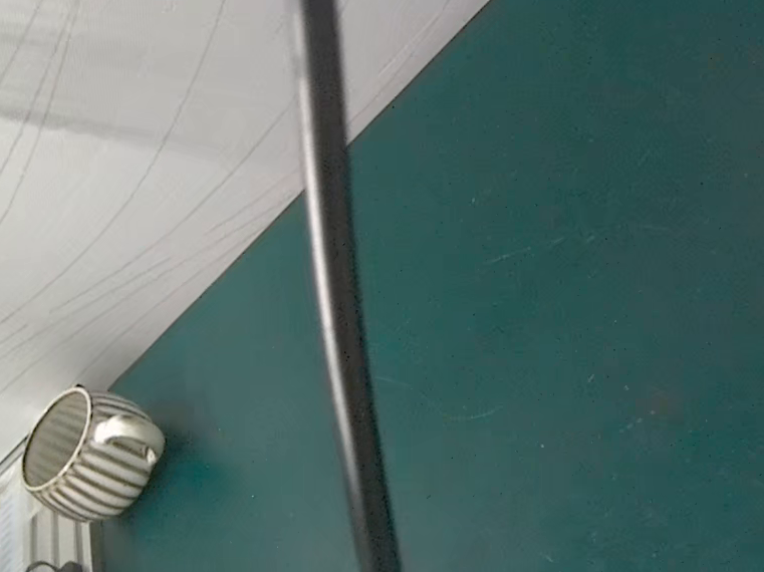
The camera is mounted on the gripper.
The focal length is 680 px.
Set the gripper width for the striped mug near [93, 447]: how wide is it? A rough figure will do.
Roughly 111 mm.
